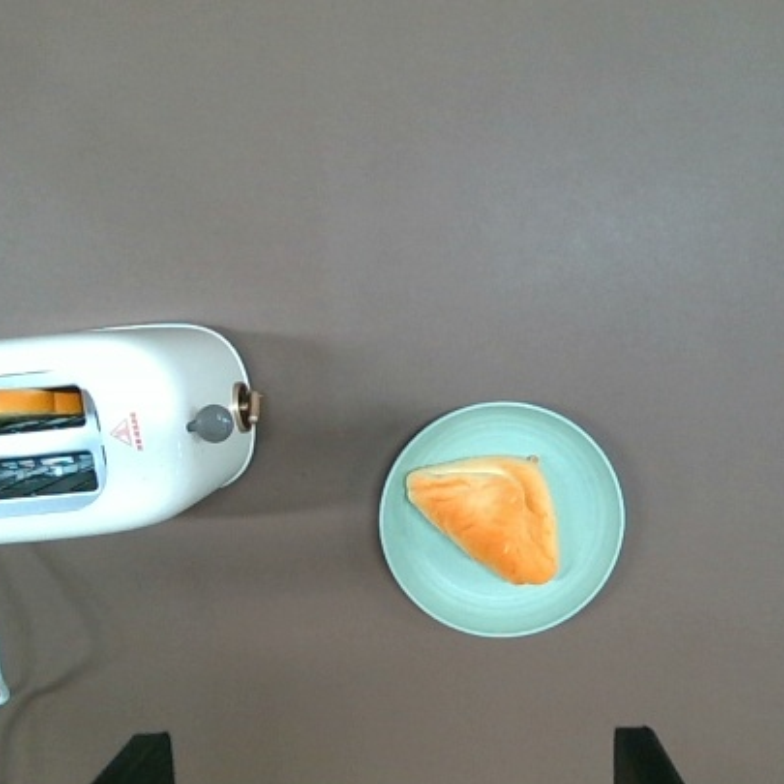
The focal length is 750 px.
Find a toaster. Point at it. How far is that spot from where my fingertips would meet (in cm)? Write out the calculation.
Where the fingertips would meet: at (400, 722), depth ≈ 15.5 cm
Toaster: at (161, 430), depth ≈ 46.3 cm
Ahead = object depth - fingertip depth = 46.3 - 15.5 = 30.8 cm
Right of the fingertips ≈ -16.8 cm
Down from the fingertips ≈ -7.6 cm
Total distance = √(ahead² + right² + down²) = √(30.8² + (-16.8)² + (-7.6)²) = 35.9 cm
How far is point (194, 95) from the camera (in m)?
0.576
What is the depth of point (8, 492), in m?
0.487
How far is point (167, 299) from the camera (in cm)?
60.7
